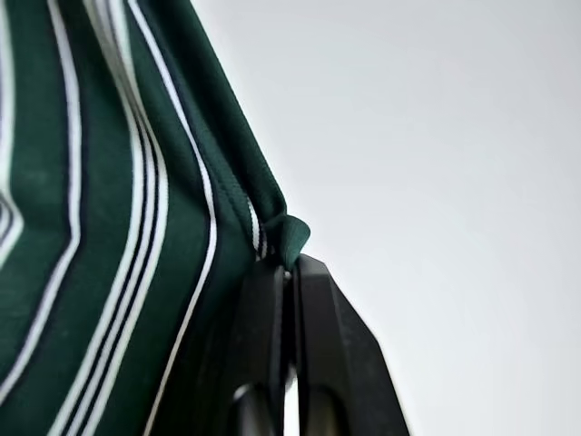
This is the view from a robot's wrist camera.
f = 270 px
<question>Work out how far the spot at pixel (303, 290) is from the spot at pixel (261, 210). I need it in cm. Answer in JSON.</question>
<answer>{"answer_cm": 3.8}</answer>
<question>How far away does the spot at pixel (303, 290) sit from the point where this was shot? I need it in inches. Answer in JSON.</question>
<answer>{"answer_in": 2.7}</answer>
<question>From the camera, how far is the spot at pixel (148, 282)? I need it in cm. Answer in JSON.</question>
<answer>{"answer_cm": 8.8}</answer>
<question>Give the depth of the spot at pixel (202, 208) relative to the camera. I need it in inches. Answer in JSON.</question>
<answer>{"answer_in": 3.6}</answer>
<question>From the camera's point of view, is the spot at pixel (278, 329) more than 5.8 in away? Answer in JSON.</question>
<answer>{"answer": false}</answer>
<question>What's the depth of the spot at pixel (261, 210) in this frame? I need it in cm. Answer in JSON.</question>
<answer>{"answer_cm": 9.7}</answer>
